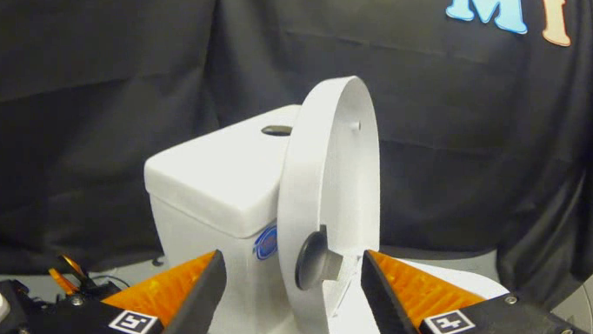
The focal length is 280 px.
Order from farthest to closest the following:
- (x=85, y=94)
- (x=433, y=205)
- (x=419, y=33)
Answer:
(x=433, y=205) → (x=419, y=33) → (x=85, y=94)

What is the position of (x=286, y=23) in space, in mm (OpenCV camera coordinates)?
(-43, -647, 970)

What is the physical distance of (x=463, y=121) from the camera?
0.984 m

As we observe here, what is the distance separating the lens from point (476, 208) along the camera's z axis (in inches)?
43.87

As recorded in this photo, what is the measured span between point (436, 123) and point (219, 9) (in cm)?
105.0

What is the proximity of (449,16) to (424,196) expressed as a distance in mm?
879

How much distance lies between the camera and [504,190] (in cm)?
105.3

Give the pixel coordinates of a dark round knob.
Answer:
(316, 259)

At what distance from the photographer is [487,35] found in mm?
817

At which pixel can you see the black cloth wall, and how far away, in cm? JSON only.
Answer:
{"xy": [85, 75], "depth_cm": 62.5}

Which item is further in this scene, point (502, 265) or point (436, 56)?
point (502, 265)

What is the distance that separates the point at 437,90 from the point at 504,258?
117.3 centimetres

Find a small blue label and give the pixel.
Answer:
[265, 243]

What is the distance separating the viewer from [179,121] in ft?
3.394

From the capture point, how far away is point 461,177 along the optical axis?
42.34 inches

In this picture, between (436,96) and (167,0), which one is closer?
(167,0)

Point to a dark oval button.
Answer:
(277, 130)

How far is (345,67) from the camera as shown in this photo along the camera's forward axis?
1.012m

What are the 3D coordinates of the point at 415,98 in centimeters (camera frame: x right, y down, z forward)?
(46.6, -29.5, 99.7)

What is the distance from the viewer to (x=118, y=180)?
85.6 cm

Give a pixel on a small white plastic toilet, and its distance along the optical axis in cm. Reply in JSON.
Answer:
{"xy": [224, 197], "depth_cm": 20.9}

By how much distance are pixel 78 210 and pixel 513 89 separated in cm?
176.7
